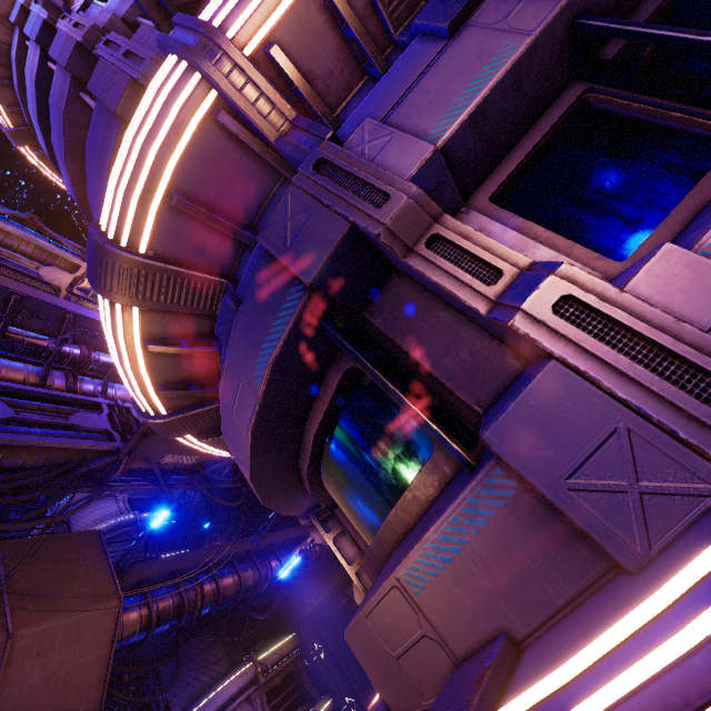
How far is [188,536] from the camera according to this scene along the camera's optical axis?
36.3 metres

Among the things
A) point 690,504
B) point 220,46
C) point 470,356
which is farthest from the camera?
point 220,46

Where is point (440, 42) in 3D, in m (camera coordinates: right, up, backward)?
(0.70, 2.57, -2.92)

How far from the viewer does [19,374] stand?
37.3ft

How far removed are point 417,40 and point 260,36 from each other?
4.31 feet

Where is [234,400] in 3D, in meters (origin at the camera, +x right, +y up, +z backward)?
(-1.17, -0.44, -3.44)

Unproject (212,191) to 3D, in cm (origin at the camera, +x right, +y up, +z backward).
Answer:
(-133, 153, -331)

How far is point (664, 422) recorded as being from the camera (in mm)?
1406

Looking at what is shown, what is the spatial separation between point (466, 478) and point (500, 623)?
70 cm

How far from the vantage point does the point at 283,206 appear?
9.10ft

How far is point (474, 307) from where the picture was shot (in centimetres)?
202

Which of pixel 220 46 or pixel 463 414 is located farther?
pixel 220 46

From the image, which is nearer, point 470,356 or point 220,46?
point 470,356

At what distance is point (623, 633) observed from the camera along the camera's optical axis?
112cm

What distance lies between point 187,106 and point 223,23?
70cm

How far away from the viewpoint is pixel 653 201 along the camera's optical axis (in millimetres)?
2584

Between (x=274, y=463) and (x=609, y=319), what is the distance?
331cm

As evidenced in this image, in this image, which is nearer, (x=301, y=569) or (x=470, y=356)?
(x=470, y=356)

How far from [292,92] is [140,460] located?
13.6m

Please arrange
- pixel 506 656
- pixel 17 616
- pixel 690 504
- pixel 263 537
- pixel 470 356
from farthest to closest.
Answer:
1. pixel 263 537
2. pixel 17 616
3. pixel 470 356
4. pixel 506 656
5. pixel 690 504

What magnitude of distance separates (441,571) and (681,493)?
3.95 feet

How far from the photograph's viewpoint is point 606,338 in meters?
1.61

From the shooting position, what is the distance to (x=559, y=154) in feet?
9.80
